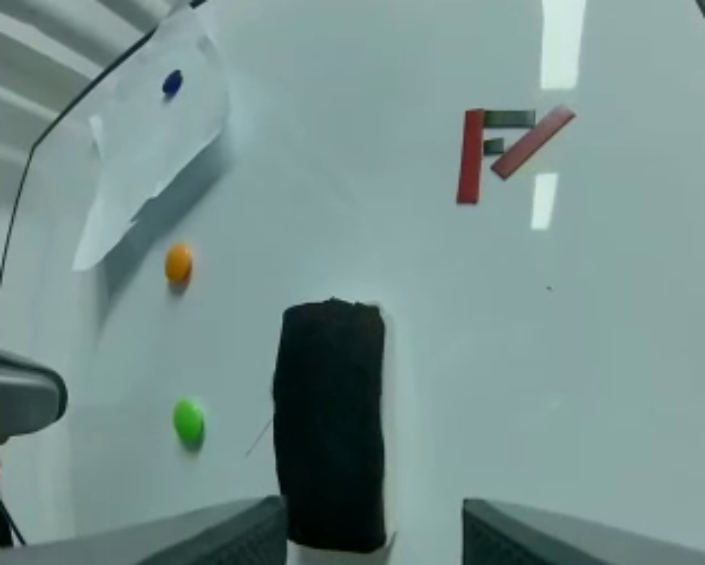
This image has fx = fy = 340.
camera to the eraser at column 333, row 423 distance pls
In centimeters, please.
approximately 13.3 cm
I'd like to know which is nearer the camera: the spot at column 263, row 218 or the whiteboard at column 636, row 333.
the whiteboard at column 636, row 333
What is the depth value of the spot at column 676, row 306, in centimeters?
approximately 11.1 cm
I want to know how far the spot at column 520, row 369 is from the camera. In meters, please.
approximately 0.136 m
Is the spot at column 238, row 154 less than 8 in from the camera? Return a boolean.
false
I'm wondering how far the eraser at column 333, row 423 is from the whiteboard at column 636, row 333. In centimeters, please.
approximately 13.5 cm
